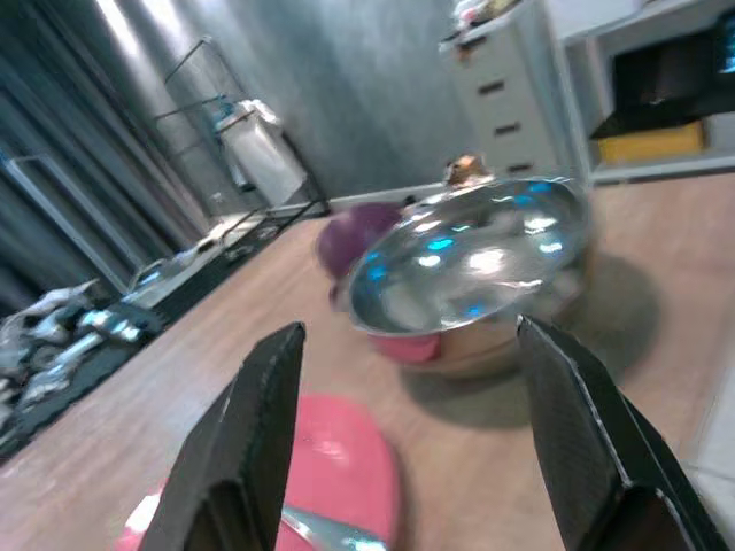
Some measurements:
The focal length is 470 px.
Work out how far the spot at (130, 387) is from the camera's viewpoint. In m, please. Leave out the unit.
0.568
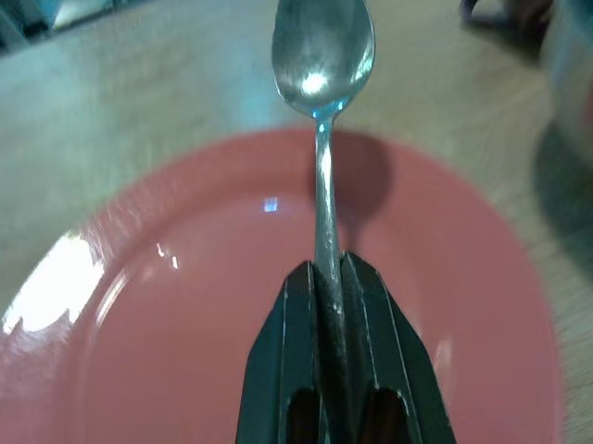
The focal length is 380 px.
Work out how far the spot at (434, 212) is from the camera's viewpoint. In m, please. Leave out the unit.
0.153
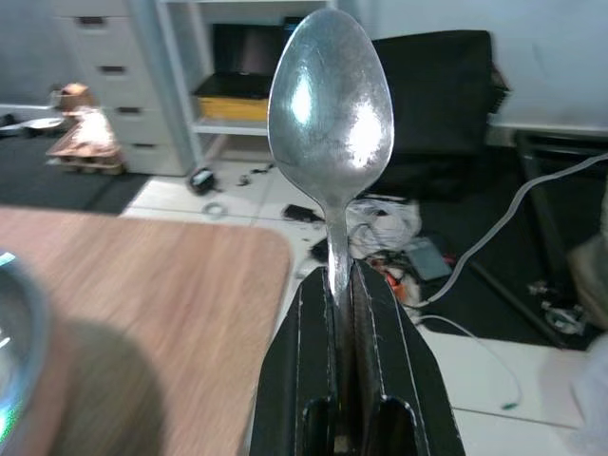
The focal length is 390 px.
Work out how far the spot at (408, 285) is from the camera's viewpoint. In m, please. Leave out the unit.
1.057
